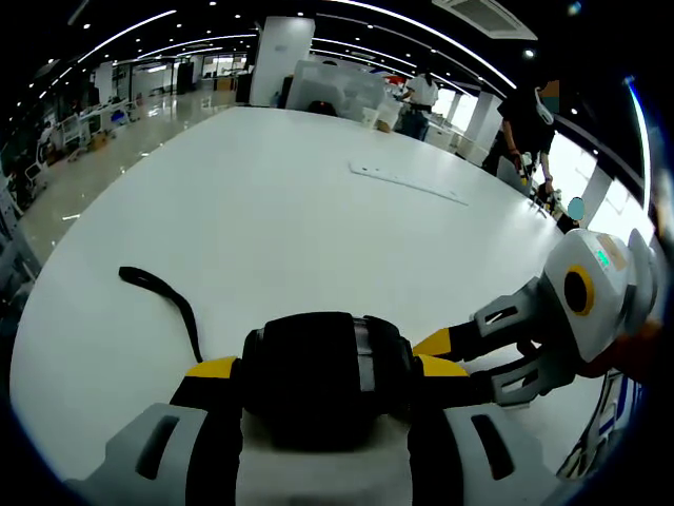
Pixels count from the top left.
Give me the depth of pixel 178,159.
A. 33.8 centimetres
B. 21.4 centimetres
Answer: A.
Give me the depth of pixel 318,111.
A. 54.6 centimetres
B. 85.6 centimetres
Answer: B.
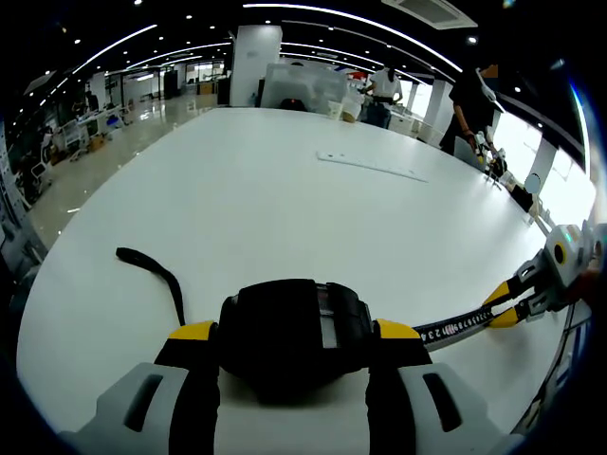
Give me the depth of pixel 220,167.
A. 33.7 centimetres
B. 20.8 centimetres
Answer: A.
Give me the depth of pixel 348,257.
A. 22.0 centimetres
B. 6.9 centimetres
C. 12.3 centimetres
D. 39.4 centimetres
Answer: A.
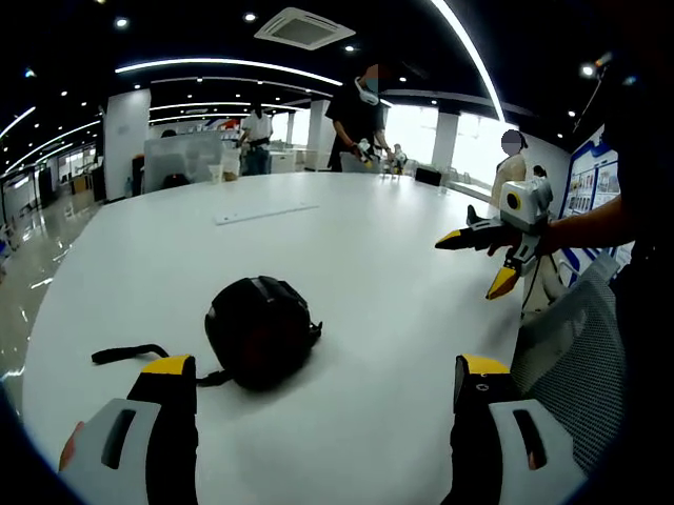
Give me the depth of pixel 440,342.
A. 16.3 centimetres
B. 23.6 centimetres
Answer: B.
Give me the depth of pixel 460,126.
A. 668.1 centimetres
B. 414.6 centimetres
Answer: B.
